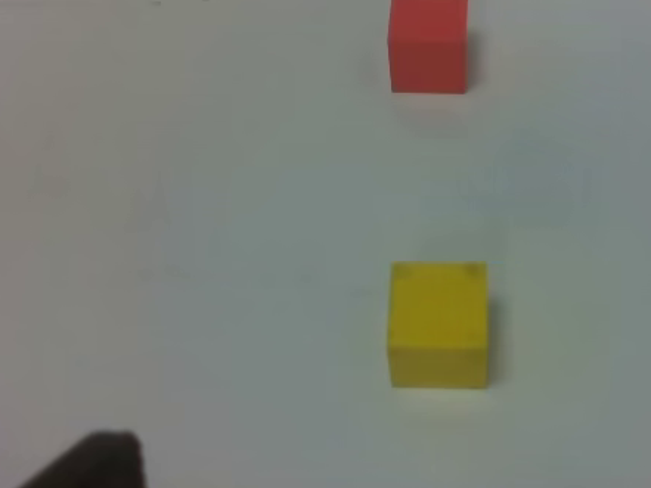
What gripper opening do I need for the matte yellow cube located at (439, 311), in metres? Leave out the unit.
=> 0.039
